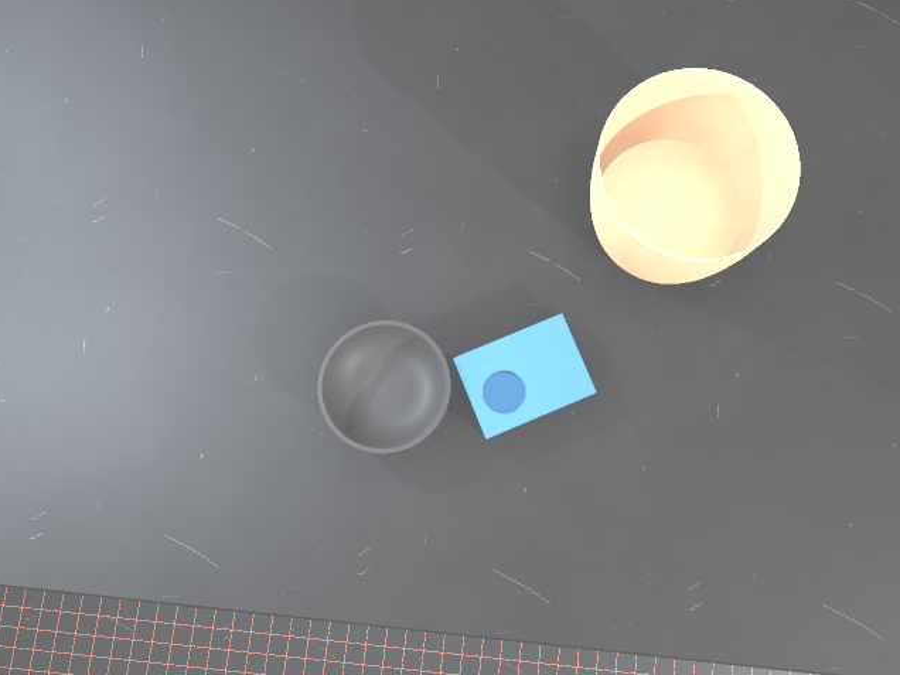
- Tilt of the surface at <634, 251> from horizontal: 89 deg
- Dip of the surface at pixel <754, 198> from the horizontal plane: 83 deg
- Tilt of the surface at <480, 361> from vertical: 90 deg
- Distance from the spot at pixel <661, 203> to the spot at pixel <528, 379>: 17 cm
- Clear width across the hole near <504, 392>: 3 cm
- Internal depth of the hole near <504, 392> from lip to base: 2 cm
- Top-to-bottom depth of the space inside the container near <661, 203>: 9 cm
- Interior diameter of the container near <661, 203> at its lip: 13 cm
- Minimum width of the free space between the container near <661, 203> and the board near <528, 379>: 6 cm
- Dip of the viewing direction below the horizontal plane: 80 deg
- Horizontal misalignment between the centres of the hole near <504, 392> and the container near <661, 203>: 19 cm
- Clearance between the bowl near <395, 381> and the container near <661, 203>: 14 cm
